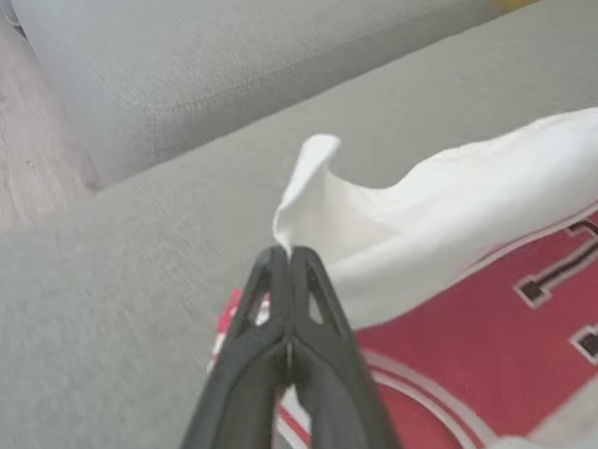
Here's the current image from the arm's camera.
Check if the spot at [480, 56] is closer to camera than the spot at [466, 384].
=> No
I'm checking: the spot at [110, 146] further than 30 centimeters from the camera?
=> Yes
How far is the spot at [350, 31] from where the picture was taken?
=> 56.5 centimeters
What's the range from the camera to the spot at [309, 47]?
=> 54.4 centimeters
